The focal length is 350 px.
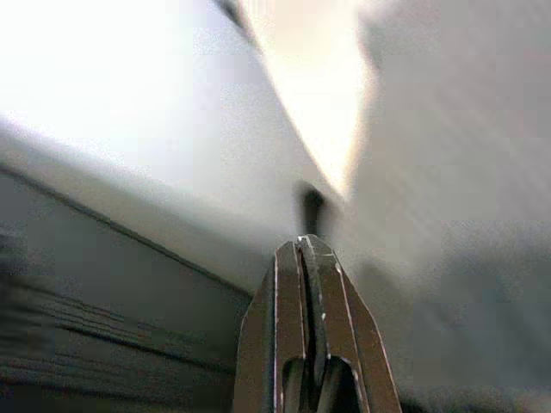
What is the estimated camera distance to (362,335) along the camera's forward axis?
0.071 m

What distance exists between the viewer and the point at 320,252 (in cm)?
8.9

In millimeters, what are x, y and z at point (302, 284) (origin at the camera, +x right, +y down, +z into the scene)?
(6, 19, 84)

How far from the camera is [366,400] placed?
0.063 m

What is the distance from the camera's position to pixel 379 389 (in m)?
0.063

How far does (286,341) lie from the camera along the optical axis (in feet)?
0.226

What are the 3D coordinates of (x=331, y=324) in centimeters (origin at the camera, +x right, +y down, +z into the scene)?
(1.1, 2.4, 7.1)

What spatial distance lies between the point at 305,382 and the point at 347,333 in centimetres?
1.2

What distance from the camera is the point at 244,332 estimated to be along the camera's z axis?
0.238ft

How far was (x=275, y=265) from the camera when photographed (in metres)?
0.087

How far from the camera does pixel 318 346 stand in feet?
0.230

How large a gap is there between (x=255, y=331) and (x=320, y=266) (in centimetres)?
2.2

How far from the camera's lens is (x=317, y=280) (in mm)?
81

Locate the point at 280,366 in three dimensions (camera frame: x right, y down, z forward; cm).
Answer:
(0.0, 3.0, 6.5)
